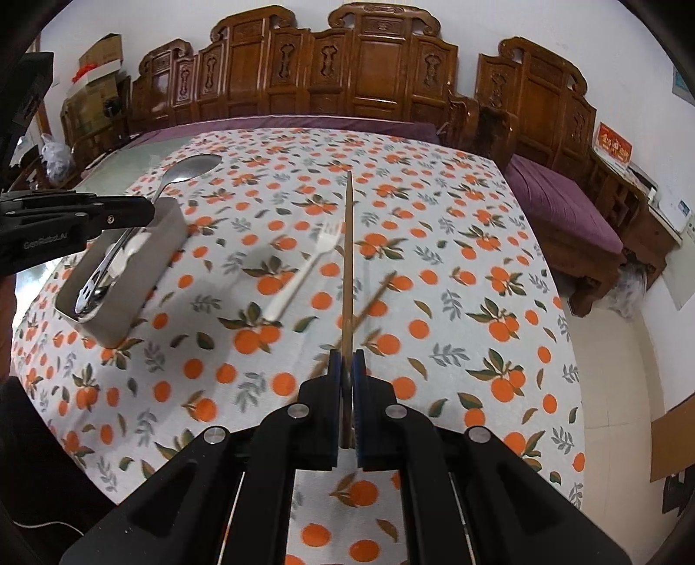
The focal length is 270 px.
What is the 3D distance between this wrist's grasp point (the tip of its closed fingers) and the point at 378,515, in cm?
12.9

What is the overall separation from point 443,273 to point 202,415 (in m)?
0.287

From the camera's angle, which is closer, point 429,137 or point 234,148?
point 234,148

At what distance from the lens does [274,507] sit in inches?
1.72

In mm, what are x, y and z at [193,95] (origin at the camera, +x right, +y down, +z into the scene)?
(-922, -1191, 1082)

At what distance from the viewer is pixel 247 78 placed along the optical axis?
39.73 inches

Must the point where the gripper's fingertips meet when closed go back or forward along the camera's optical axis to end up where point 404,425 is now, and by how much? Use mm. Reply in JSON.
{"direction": "back", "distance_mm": 58}

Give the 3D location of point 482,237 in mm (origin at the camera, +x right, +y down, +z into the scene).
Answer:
(196, -80, 343)

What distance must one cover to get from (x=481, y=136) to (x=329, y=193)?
0.667 m

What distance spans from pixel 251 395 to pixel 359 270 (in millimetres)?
169

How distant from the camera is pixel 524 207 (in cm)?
65.4

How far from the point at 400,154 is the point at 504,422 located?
0.522 m

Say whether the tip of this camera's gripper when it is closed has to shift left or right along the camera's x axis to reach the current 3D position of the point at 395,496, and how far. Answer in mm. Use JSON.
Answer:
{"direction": "right", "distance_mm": 35}

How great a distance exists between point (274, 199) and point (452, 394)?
0.348m

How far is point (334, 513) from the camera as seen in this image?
146 millimetres

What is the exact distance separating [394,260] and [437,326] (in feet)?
0.311

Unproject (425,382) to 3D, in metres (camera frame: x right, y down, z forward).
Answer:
(0.068, 0.077, 0.215)

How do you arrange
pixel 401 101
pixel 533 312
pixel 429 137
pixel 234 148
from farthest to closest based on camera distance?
1. pixel 401 101
2. pixel 429 137
3. pixel 234 148
4. pixel 533 312

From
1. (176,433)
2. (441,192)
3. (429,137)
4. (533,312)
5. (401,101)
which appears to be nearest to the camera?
(176,433)

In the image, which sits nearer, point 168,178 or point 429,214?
point 168,178

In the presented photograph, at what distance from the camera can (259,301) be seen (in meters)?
0.261

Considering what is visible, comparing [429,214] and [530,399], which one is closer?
[530,399]

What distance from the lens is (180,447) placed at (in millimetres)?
163

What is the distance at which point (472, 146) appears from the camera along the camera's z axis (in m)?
0.610

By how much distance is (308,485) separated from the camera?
159 mm

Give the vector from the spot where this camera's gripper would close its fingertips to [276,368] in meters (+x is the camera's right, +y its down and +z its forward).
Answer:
(-0.060, 0.028, 0.089)

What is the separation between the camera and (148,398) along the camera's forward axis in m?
0.186
